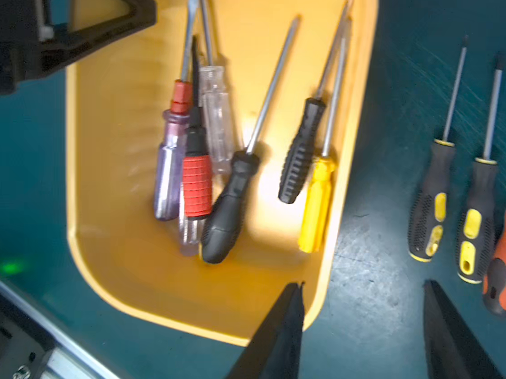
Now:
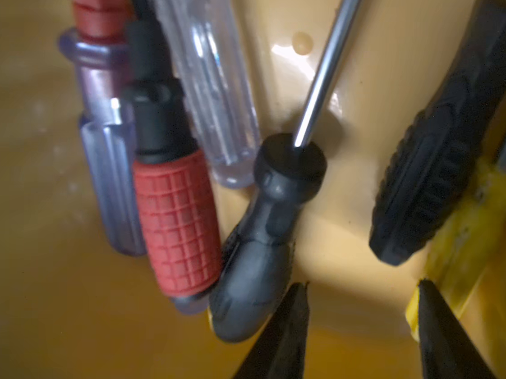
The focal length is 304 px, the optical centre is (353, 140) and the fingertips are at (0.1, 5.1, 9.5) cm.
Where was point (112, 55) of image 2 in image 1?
[182, 119]
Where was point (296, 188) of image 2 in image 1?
[248, 167]
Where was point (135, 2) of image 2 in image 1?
[194, 100]
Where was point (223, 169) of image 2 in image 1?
[217, 164]
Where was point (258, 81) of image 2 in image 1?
[235, 131]
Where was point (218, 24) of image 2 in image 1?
[223, 108]
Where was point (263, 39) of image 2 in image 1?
[238, 115]
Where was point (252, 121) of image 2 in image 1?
[231, 146]
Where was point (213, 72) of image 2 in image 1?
[219, 126]
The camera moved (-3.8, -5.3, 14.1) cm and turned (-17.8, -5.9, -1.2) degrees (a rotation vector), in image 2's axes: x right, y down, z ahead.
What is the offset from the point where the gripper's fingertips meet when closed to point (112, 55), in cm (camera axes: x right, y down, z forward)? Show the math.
In image 1: (182, 119)
Lens distortion: small
Corrected for the turn = (182, 119) rotated by (17.8, 5.9, 1.2) degrees = (212, 19)
Parallax in x = 212 - 112 = 100 px
Pixels from centre = 212 - 353 = -141 px
Depth = (focal length × move right - pixels from centre × move ahead) / parallax = (304 × (-3.8) - (-141) × 14.1) / 100 = (-1155.2 - (-1988.1)) / 100 = 832.9 / 100 = 8.3 cm
Right of the camera = (x - centre x) × depth / focal length = (112 - 353) × 8.3 / 304 = -6.6 cm
Down from the camera = (y - centre y) × depth / focal length = (55 - 140) × 8.3 / 304 = -2.3 cm
Offset = (right, down, depth) - fingertips = (-6.6, -2.3, 8.3) - (0.1, 5.1, 9.5) = (-6.7, -7.4, -1.2) cm
Between the fingers? no
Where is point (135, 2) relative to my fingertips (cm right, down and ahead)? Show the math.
In image 1: (194, 100)
Lens distortion: small
Corrected for the turn = (194, 100) rotated by (17.8, 5.9, 1.2) degrees = (221, -2)
Parallax in x = 221 - 135 = 86 px
Pixels from centre = 221 - 353 = -132 px
Depth = (focal length × move right - pixels from centre × move ahead) / parallax = (304 × (-3.8) - (-132) × 14.1) / 86 = (-1155.2 - (-1861.2)) / 86 = 706 / 86 = 8.2 cm
Right of the camera ≈ -5.9 cm
Down from the camera ≈ -3.4 cm
Offset = (right, down, depth) - fingertips = (-5.9, -3.4, 8.2) - (0.1, 5.1, 9.5) = (-6.0, -8.5, -1.3) cm
Between the fingers? no
